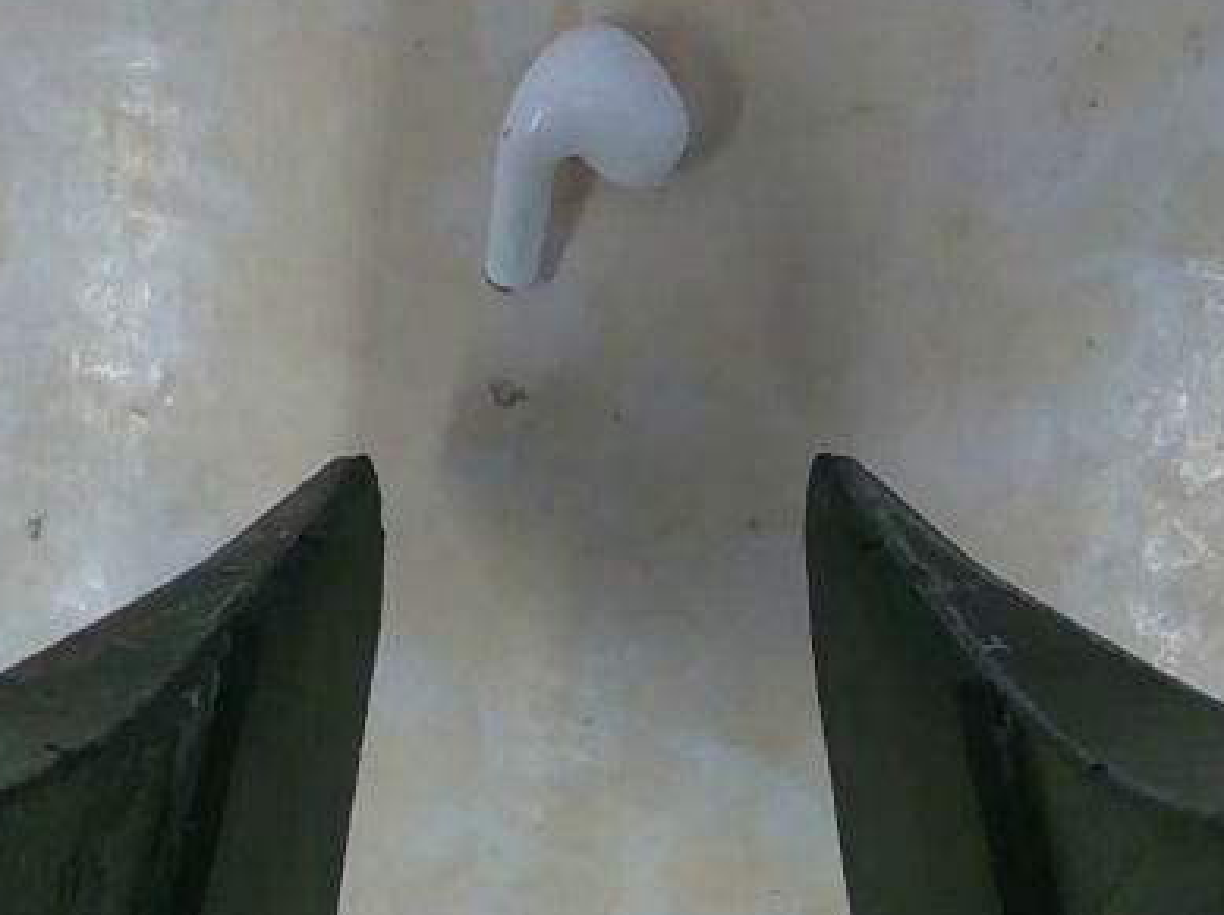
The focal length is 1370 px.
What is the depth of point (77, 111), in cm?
16.1
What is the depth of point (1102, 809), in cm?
6.1
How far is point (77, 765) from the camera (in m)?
0.068
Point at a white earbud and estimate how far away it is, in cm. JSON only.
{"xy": [596, 108], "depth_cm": 14.9}
